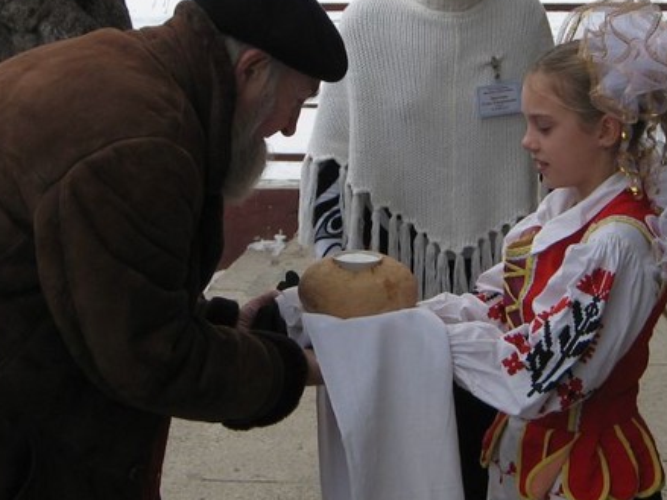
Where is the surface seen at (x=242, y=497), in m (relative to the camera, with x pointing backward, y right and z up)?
(-4.92, -0.28, -0.76)

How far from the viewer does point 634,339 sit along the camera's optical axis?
8.81 feet

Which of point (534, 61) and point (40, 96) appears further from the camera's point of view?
point (534, 61)

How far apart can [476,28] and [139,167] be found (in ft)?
5.22

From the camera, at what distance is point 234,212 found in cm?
822

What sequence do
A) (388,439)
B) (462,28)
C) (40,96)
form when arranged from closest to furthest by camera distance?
(40,96) → (388,439) → (462,28)

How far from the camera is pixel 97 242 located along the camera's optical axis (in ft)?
6.81

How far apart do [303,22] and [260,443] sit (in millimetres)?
3307

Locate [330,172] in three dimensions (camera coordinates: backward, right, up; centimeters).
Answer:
(-369, -1, 18)

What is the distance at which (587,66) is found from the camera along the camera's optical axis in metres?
2.69

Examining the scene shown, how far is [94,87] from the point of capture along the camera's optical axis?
215 centimetres

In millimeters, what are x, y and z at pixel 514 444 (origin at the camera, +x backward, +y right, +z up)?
(-2880, 325, -349)

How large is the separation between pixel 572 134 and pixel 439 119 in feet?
2.80

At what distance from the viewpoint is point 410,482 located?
261 centimetres

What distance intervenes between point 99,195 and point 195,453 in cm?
335

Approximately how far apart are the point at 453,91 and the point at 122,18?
76 cm

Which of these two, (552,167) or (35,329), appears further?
(552,167)

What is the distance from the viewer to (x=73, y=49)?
7.40 ft

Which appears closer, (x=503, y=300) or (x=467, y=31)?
(x=503, y=300)

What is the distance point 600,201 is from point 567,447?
17.1 inches

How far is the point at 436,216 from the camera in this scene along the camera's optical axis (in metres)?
3.61

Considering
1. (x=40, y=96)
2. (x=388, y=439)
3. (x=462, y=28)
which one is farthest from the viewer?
(x=462, y=28)

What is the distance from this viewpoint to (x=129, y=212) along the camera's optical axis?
209cm
